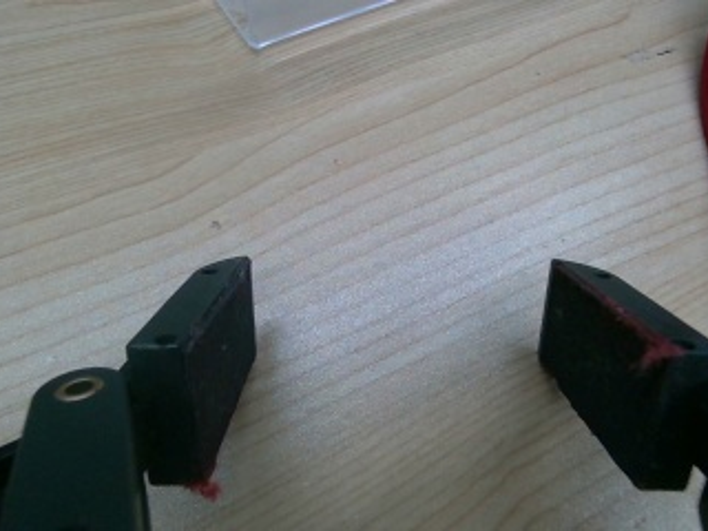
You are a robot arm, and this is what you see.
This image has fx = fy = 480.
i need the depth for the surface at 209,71 It's roughly 15.2 cm from the lens.
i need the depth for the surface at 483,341 It's roughly 10.8 cm from the lens.
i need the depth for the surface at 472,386 It's roughly 10.3 cm from the lens.
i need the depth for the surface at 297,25 It's roughly 16.3 cm from the lens.
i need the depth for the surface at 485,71 It's roughly 15.3 cm from the lens.
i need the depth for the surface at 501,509 It's roughly 9.1 cm from the lens.
